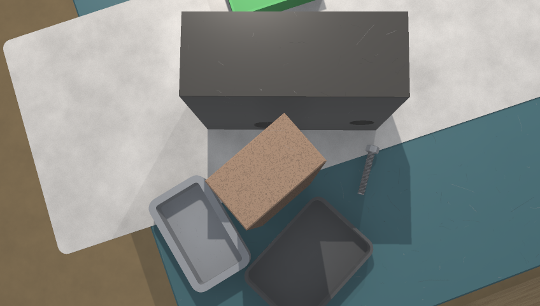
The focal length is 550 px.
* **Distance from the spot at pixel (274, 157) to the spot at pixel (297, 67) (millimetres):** 118
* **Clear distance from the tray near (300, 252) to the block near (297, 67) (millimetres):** 75
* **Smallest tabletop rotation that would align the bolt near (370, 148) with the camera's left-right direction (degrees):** 74
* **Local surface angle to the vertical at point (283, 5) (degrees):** 0
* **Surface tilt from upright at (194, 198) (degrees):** 90
